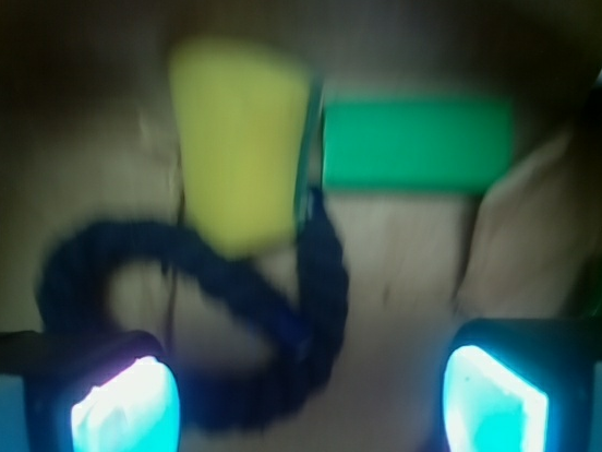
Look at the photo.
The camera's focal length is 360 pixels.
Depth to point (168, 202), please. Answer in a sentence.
Looking through the camera, point (168, 202) is about 12.3 centimeters away.
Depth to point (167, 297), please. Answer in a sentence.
Point (167, 297) appears at a camera distance of 12.3 centimeters.
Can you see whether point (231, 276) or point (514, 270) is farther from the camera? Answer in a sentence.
Between point (231, 276) and point (514, 270), the greater distance from the camera belongs to point (514, 270).
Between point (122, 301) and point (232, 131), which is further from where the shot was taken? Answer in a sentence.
Of the pair point (232, 131) and point (122, 301), the one farther out is point (122, 301).
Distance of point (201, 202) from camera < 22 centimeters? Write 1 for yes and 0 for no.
1
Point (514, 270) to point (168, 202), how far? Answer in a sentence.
In the real scene, point (514, 270) and point (168, 202) are separated by 12.5 centimeters, point to point.
